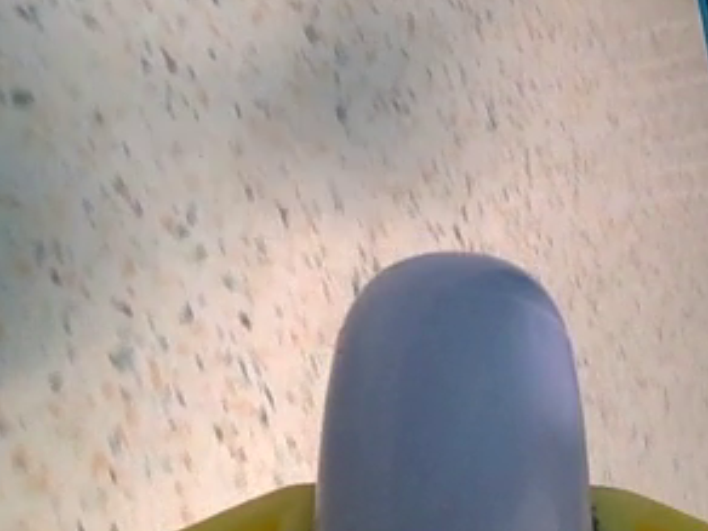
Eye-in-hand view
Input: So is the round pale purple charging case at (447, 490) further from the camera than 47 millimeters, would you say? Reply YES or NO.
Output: YES.
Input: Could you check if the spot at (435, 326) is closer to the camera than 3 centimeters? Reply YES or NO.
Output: NO.
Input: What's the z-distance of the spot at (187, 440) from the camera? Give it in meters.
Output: Maybe 0.150 meters.
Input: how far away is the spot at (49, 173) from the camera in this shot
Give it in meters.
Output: The camera is 0.135 meters from the spot at (49, 173).
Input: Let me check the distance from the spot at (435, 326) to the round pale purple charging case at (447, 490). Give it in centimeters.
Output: 1.2 centimeters
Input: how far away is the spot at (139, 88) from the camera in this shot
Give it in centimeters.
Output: The camera is 15.1 centimeters from the spot at (139, 88).
